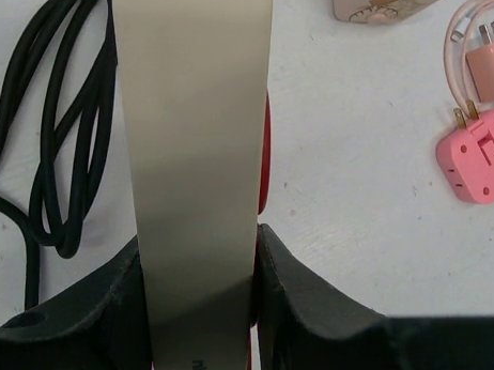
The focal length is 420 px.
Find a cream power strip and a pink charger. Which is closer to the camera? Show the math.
Cream power strip: at (191, 1), depth ≈ 7.6 cm
Pink charger: at (484, 156), depth ≈ 30.3 cm
Comparison: 7.6 < 30.3
Closer to the camera: cream power strip
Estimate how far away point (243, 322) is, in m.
0.113
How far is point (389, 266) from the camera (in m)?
0.293
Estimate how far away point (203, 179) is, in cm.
9.2
